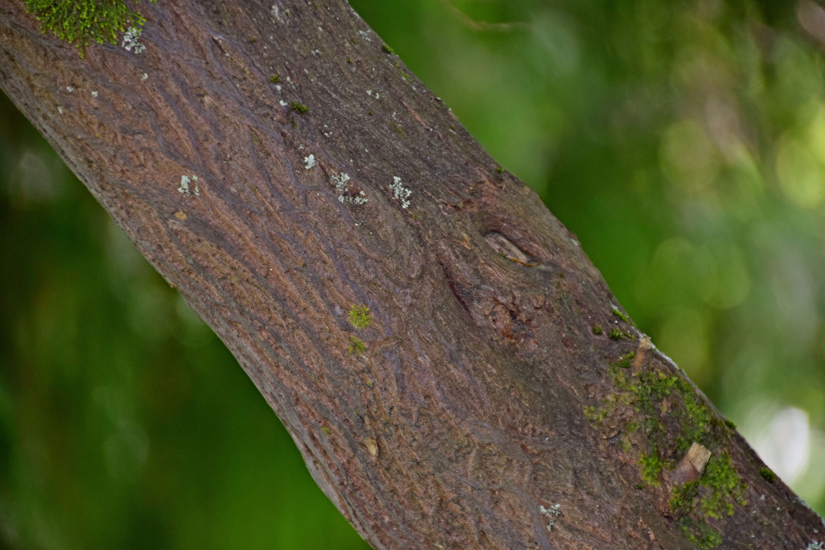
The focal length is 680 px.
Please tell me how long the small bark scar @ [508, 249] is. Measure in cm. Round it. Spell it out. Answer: two centimetres
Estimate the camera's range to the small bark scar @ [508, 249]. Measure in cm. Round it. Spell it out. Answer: twenty-five centimetres
